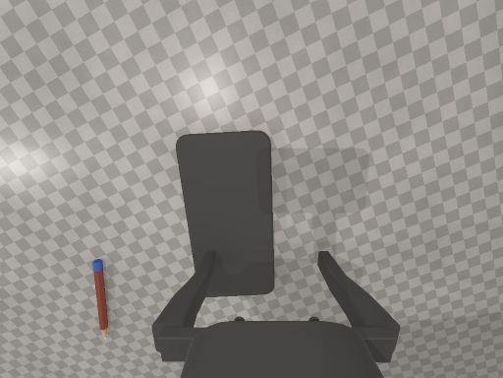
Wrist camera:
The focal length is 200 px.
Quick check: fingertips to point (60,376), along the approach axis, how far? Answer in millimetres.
10 millimetres
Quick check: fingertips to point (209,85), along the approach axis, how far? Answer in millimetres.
12 millimetres
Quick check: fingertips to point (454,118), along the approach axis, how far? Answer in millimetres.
14 millimetres
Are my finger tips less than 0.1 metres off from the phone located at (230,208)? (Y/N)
Y
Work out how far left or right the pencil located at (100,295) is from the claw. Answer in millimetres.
Left by 148 millimetres
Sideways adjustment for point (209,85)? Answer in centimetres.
Left by 4.1 centimetres
